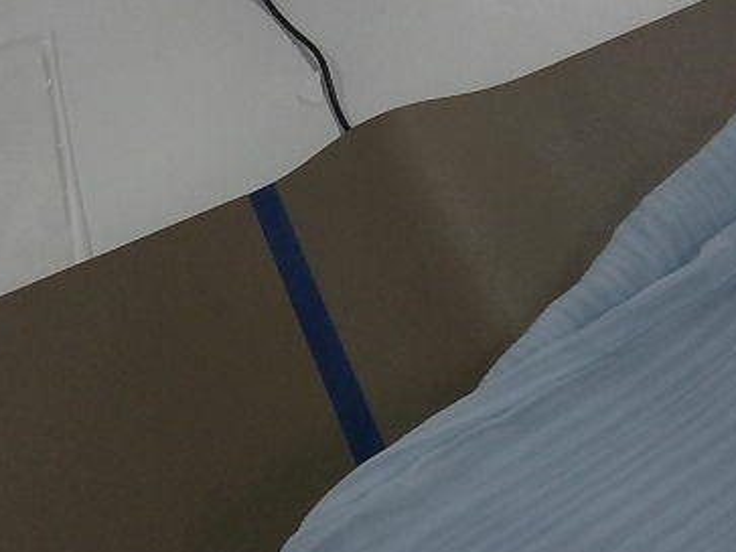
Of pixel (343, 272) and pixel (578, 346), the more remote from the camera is pixel (343, 272).
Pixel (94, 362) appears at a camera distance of 31 centimetres.
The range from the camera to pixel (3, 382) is 31 centimetres.
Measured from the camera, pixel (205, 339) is 31 centimetres away.
